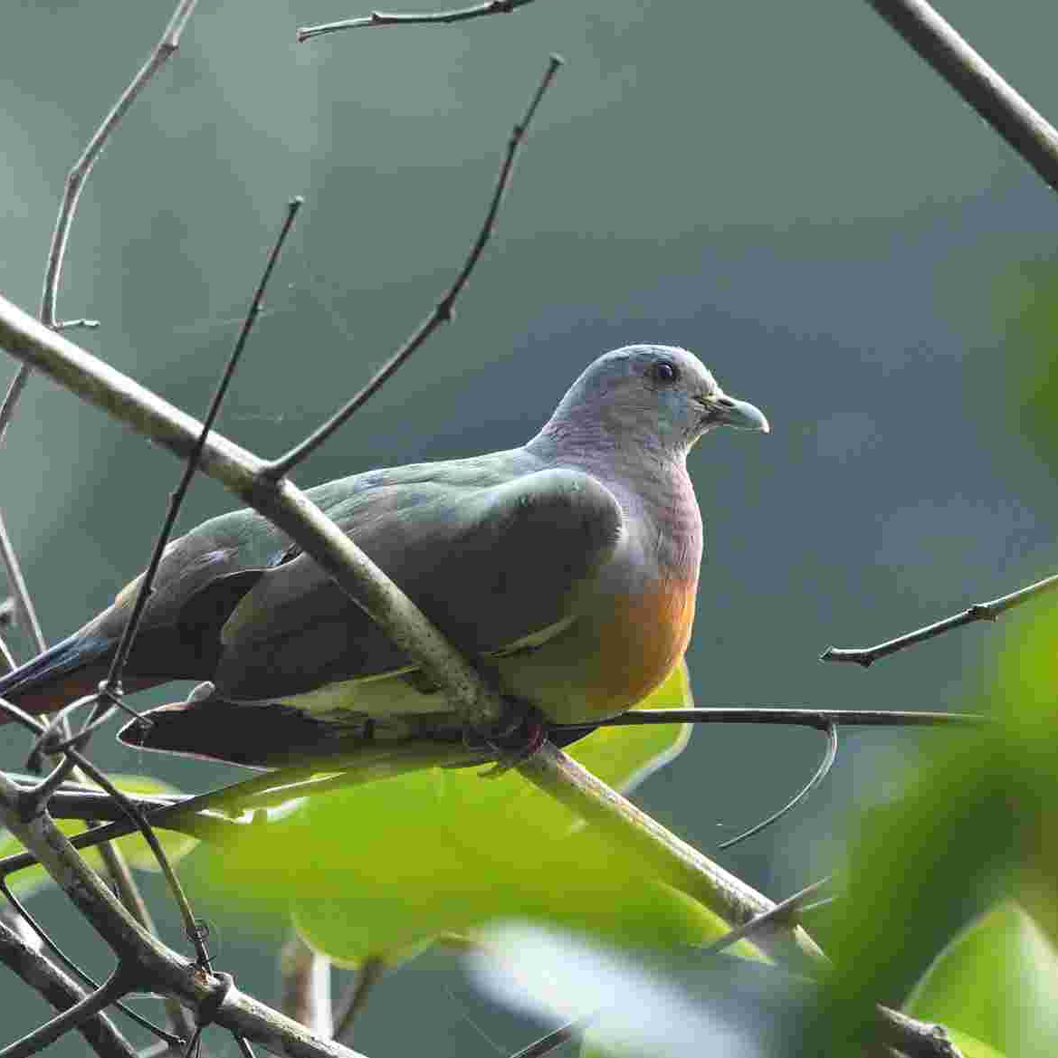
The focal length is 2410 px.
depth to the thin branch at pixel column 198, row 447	63.2 cm
